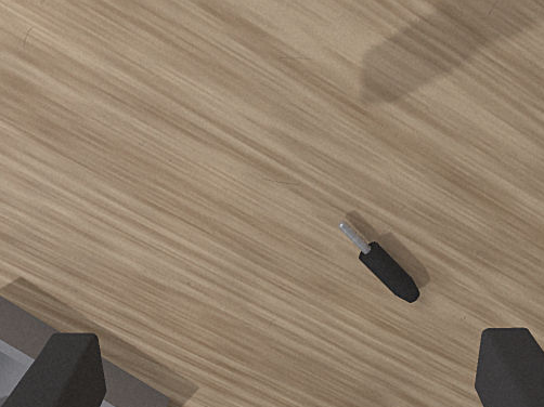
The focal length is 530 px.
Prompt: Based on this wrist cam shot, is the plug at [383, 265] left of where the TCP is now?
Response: No

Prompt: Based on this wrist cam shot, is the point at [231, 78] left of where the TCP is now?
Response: Yes

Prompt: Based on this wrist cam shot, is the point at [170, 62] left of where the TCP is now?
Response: Yes

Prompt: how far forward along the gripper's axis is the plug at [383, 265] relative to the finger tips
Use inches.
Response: In the gripper's forward direction, the gap from the tips to the plug at [383, 265] measures 3.5 inches.

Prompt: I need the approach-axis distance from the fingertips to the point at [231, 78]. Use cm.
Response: The axial distance from the jaws to the point at [231, 78] is 10.1 centimetres.

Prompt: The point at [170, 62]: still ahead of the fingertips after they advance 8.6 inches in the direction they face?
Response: No

